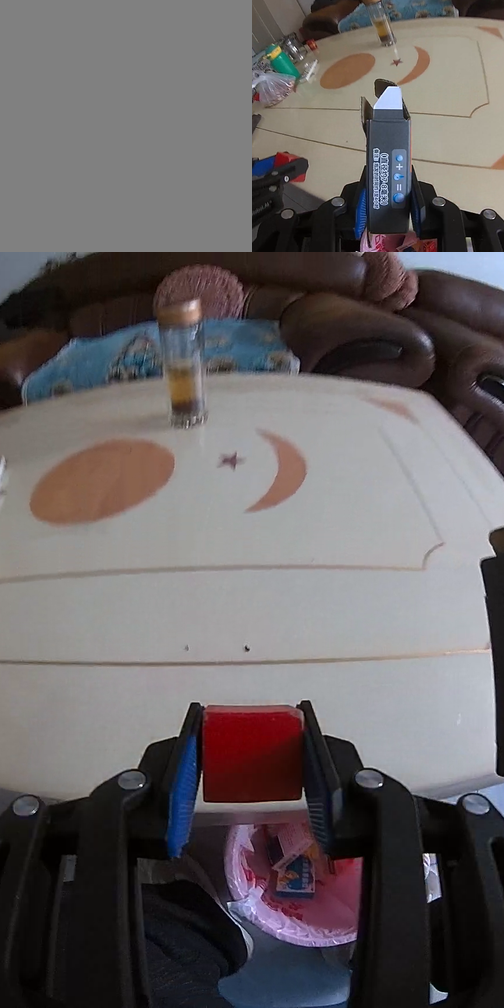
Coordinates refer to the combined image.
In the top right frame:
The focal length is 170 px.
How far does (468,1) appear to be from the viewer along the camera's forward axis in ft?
2.364

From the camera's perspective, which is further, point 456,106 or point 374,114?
point 456,106

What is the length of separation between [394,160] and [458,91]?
1.006 ft

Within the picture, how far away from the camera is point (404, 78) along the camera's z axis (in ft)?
1.354

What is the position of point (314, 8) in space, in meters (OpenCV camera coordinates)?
(-0.624, -1.119, 1.234)

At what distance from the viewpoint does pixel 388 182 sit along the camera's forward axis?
90mm

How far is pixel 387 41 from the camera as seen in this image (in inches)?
21.31

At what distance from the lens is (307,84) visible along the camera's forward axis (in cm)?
58.5

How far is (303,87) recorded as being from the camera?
0.582 metres

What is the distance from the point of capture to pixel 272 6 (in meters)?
1.603

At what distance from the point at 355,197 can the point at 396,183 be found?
0.024 m

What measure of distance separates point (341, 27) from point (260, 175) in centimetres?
141.1

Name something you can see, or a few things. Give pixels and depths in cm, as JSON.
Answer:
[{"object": "tall black carton", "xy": [389, 162], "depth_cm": 9.1}]

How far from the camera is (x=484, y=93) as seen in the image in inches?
12.02

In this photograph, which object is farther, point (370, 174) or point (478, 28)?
point (478, 28)

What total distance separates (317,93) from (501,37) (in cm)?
65.8

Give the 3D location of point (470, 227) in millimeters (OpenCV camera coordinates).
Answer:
(42, 46, 58)
